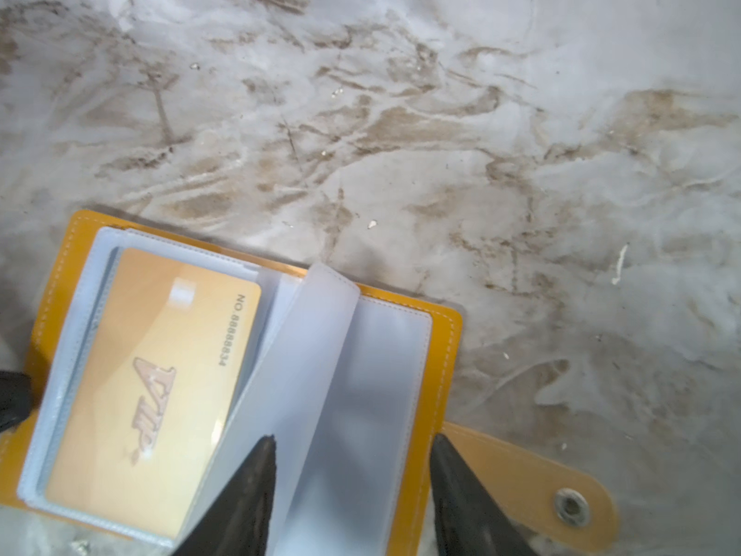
> find the forward offset of the gold credit card from the fingertips along the tool axis
Roughly is fine.
about 2 centimeters
> With a tolerance of 3 centimeters, is the gripper pointed at the gold credit card? Answer yes or no.
no
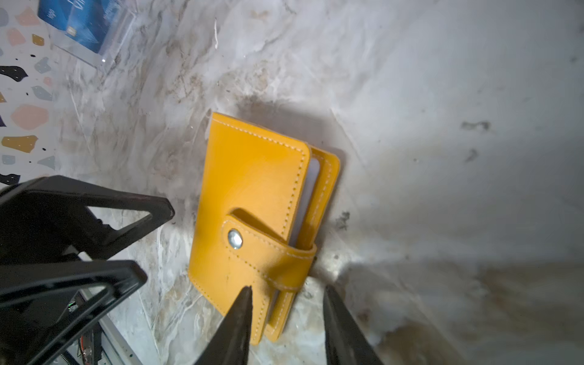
> find the forward offset of the round metal stud from the fingertips along the tool axis
Roughly is fine.
about 2 centimeters
> With a tolerance of 2.7 centimeters, is the gripper pointed at the card holder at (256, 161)? Answer yes or no.
no
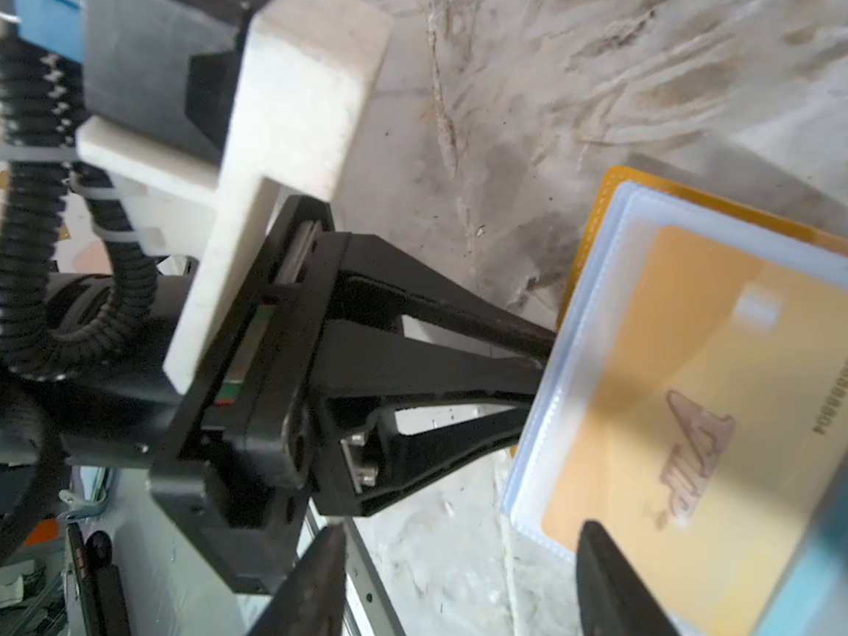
> find the forward offset of the gold VIP card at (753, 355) from the fingertips along the tool axis
Roughly is fine.
about 3 centimeters
> With a tolerance of 3 centimeters, is the gripper pointed at the gold VIP card? Answer yes or no.
no
